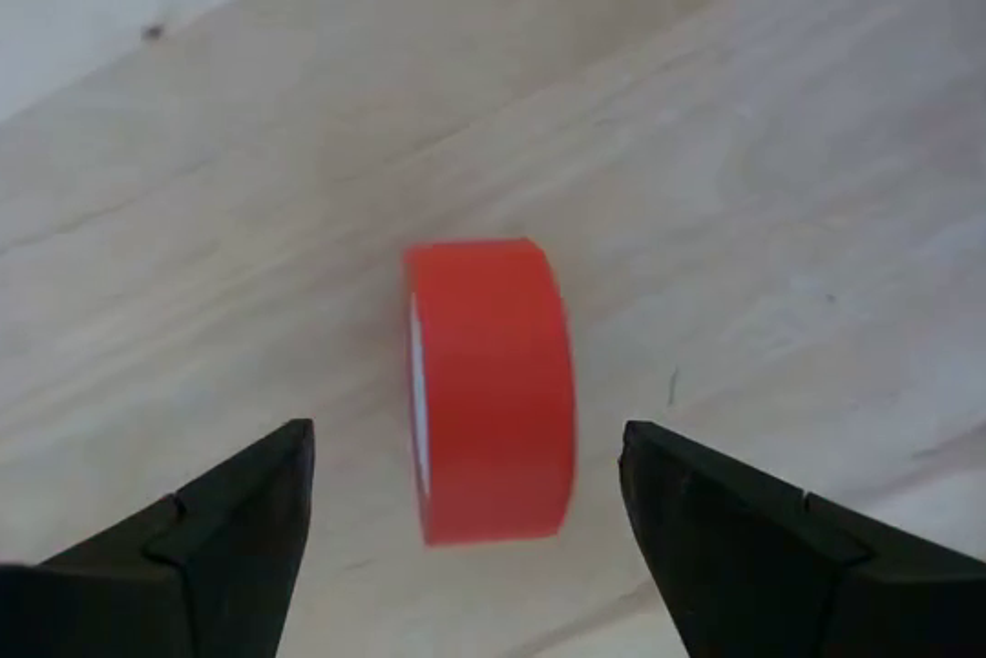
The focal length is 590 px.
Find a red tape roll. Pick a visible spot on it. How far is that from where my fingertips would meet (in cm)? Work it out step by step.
Where the fingertips would meet: at (463, 439), depth ≈ 11.0 cm
Red tape roll: at (490, 388), depth ≈ 9.5 cm
Ahead = object depth - fingertip depth = 9.5 - 11.0 = -1.5 cm
Right of the fingertips ≈ 0.3 cm
Down from the fingertips ≈ -1.1 cm
Distance = sqrt(ahead^2 + right^2 + down^2) = sqrt((-1.5)^2 + 0.3^2 + (-1.1)^2) = 1.9 cm
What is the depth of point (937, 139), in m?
0.15
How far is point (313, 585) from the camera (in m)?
0.16
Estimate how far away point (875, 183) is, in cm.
15.0
